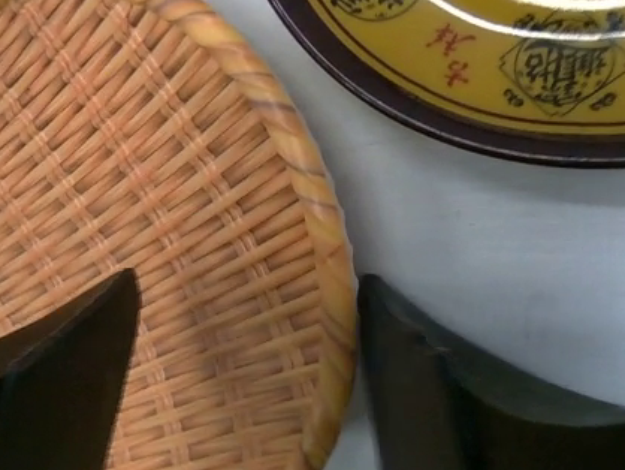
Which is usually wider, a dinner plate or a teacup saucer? A dinner plate
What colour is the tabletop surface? Light grey or white
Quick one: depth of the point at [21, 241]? The depth is 194 mm.
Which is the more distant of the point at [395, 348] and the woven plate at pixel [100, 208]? It would be the woven plate at pixel [100, 208].
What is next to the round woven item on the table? A patterned plate with a dark rim
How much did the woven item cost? The photo can't tell that
